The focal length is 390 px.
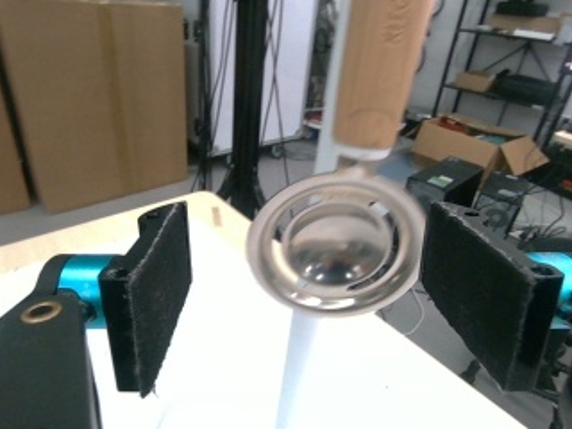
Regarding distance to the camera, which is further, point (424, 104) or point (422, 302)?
point (424, 104)

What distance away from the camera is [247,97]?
1.317m

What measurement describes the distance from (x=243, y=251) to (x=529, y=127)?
2664 mm

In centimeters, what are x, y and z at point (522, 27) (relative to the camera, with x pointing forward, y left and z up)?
(248.8, -147.3, 116.6)

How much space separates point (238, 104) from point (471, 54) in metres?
2.228

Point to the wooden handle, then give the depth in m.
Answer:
[379, 63], 0.128 m

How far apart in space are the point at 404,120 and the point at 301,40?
3.723 feet

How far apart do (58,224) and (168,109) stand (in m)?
0.728

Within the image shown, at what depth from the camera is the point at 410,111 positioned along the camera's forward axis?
3153 millimetres

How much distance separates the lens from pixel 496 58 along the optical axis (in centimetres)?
275.6

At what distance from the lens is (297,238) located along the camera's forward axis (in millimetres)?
152

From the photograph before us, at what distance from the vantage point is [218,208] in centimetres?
68.9

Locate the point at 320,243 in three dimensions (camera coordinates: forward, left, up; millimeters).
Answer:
(151, -13, -11)

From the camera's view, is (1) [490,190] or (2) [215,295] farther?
(1) [490,190]

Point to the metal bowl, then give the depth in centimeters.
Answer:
(331, 245), 15.1 centimeters

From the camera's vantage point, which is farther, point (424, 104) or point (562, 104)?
point (424, 104)

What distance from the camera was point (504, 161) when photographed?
2141 millimetres

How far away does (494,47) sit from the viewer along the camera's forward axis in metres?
2.743

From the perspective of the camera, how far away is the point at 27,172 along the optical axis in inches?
67.19
